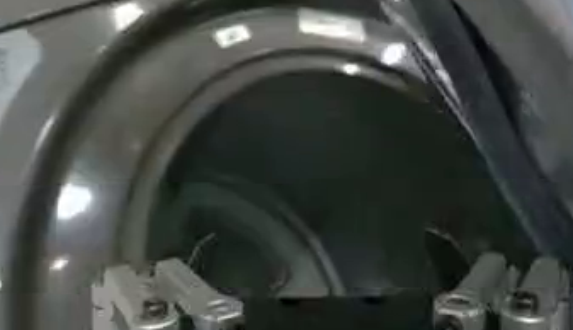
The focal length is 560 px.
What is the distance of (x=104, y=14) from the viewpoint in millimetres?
461

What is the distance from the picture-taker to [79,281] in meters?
0.382

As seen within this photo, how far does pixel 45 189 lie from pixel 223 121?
0.152 metres

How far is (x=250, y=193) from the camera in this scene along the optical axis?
0.489 m

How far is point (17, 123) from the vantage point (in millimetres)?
406

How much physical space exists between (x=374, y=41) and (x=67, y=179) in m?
0.322

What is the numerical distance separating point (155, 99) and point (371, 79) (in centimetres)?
22.0

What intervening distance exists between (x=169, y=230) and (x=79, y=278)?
0.234 ft

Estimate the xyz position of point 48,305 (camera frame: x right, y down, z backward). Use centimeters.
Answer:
(-15.3, 8.9, -37.3)

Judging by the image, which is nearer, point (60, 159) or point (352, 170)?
point (60, 159)

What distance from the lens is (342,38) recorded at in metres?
0.550

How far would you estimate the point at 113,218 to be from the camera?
40.4cm

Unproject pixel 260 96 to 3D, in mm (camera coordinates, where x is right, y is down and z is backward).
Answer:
(-22, -62, -502)

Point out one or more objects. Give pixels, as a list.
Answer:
- door (572,53)

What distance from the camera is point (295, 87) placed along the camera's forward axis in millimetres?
521

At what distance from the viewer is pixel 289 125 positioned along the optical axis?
515 mm
